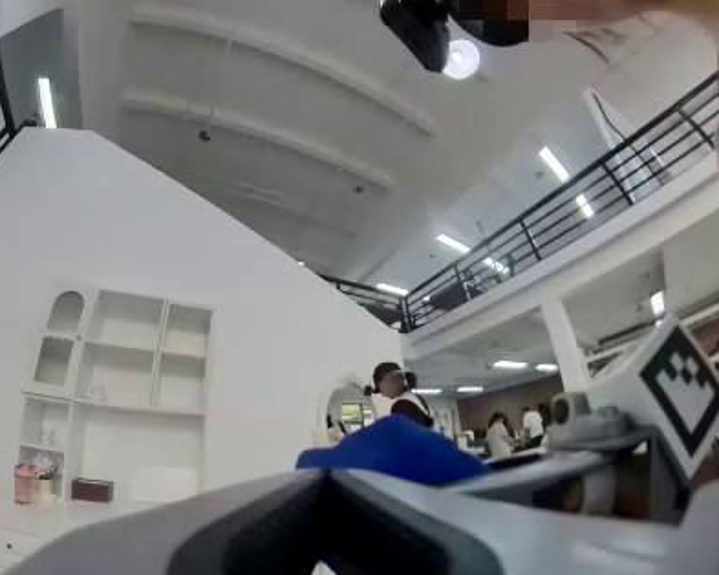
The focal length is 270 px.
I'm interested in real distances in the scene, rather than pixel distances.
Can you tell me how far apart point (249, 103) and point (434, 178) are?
360.7cm

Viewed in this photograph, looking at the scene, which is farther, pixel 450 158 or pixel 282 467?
pixel 450 158

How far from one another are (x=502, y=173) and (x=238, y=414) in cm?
587.2

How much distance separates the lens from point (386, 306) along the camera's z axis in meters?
5.353

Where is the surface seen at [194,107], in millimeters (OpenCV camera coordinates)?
(-2640, -3199, 3917)

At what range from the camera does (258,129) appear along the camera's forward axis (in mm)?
4418

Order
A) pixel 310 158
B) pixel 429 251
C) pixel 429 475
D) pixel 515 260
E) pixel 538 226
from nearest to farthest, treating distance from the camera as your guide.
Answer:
1. pixel 429 475
2. pixel 538 226
3. pixel 515 260
4. pixel 310 158
5. pixel 429 251

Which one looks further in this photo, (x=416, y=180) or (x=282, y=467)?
(x=416, y=180)

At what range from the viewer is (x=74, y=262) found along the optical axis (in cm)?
127.3

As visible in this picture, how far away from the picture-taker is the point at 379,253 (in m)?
6.737

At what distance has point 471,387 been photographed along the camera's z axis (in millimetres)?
5923

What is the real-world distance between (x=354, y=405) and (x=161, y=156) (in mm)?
5467

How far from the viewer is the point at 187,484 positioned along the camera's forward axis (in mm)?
1093

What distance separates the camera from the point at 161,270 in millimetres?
1621

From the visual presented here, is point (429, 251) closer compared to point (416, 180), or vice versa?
point (416, 180)

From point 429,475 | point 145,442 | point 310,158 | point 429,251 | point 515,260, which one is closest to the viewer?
point 429,475

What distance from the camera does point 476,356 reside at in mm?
5135

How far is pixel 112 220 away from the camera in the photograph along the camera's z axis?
1.562 m

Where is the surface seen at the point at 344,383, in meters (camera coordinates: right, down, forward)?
(-0.101, 0.722, 1.990)

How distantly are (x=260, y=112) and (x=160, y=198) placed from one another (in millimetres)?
3405

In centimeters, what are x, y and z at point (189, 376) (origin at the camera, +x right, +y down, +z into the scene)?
(-103.9, 52.2, 142.9)

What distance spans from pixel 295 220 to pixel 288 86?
2.709 meters

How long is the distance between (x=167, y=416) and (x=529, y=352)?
242.25 inches
